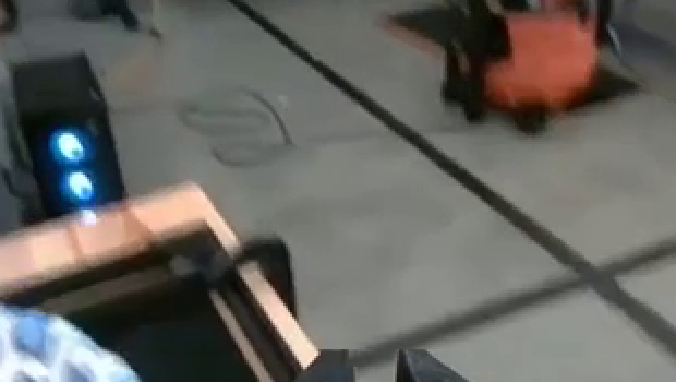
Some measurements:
(1) Identify whichever of the spot at pixel (452, 300) and the spot at pixel (583, 90) lies farther from the camera.
Solution: the spot at pixel (583, 90)
(2) How distant is the spot at pixel (452, 300) from the spot at pixel (583, 90)?
Solution: around 1.30 metres
(3) The spot at pixel (236, 55) — depth?
Solution: around 3.66 metres
(4) Is the spot at pixel (73, 339) nearer than 0.2 metres to the camera or not? Yes or no?
Solution: no
(5) Work out how far the spot at pixel (288, 75) is from the camera's viewpoint.
Solution: around 3.37 metres
(6) Let me know the depth of the spot at pixel (363, 219).
Solution: around 2.27 metres
(7) What distance separates the spot at pixel (164, 101) from the camera?
Solution: around 3.22 metres
